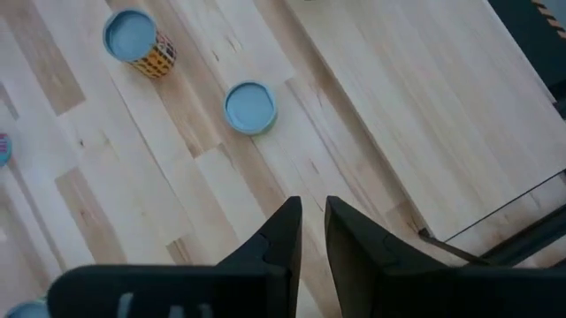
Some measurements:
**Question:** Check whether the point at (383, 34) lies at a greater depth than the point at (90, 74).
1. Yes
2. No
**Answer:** 2.

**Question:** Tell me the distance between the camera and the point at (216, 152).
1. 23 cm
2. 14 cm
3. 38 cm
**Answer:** 3.

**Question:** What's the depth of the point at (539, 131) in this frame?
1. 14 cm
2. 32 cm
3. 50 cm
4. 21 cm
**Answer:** 2.

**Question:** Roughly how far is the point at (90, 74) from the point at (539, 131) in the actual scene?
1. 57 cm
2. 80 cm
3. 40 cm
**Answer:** 1.

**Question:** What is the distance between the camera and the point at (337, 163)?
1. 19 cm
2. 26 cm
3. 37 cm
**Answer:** 3.

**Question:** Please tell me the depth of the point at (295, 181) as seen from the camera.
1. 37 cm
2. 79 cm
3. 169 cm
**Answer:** 1.

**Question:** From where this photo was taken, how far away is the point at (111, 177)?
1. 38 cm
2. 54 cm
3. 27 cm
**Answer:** 1.

